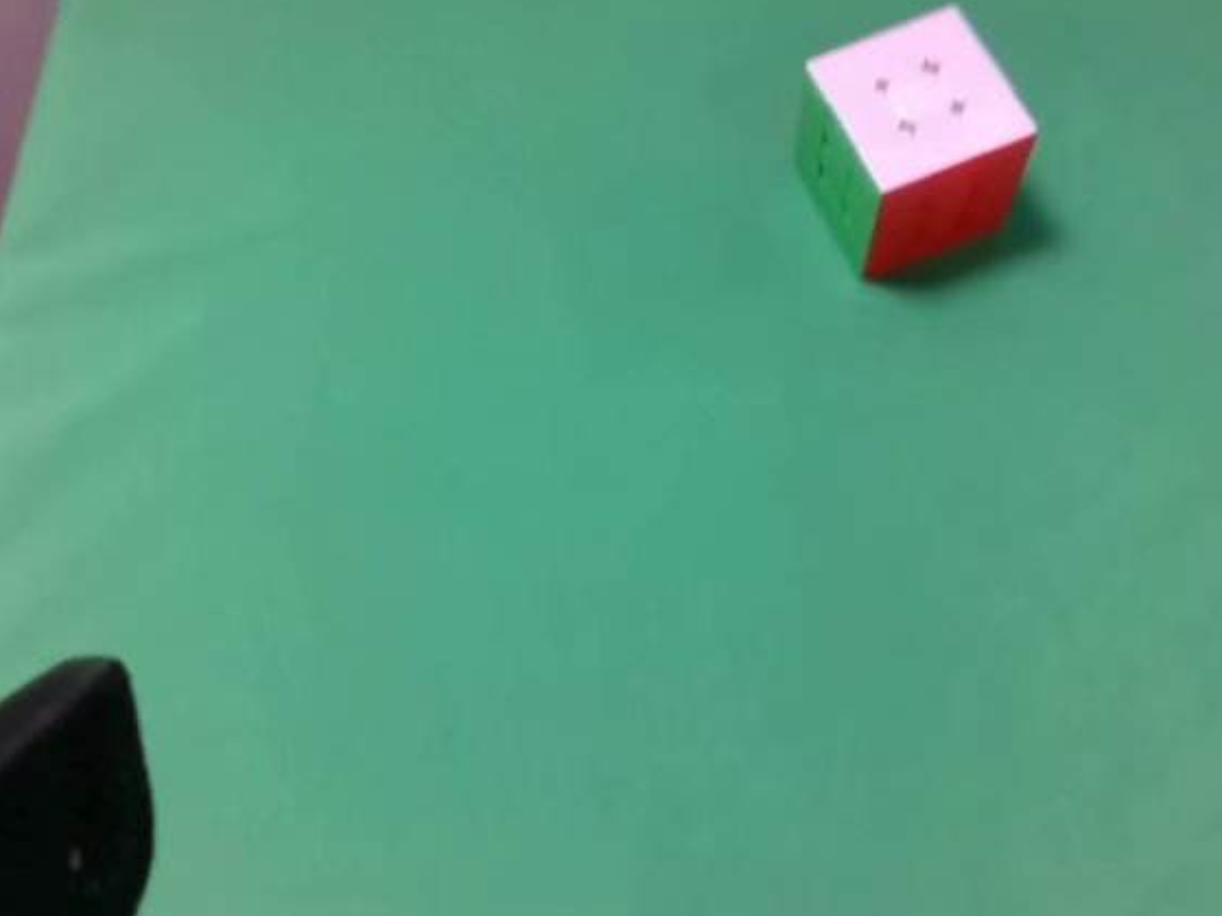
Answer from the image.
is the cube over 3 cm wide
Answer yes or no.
yes
